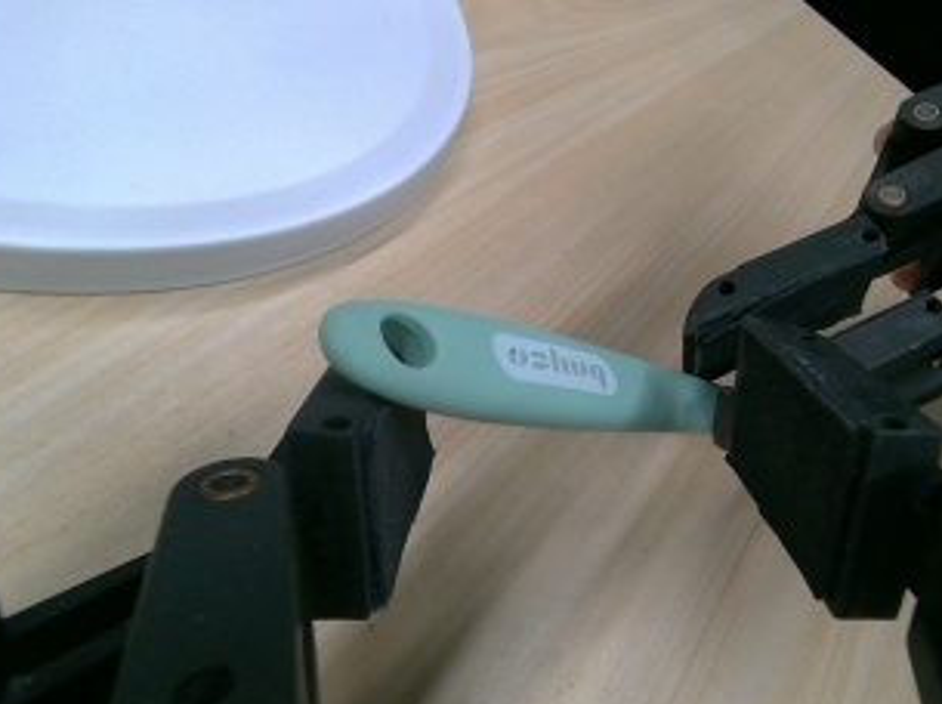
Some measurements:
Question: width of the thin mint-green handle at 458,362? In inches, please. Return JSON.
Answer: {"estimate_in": 0.5}

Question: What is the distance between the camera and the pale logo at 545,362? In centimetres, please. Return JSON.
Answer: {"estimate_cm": 8.2}

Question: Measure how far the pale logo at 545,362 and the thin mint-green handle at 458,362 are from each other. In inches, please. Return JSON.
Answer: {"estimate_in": 0.5}

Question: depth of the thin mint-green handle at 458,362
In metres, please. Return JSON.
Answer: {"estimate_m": 0.072}

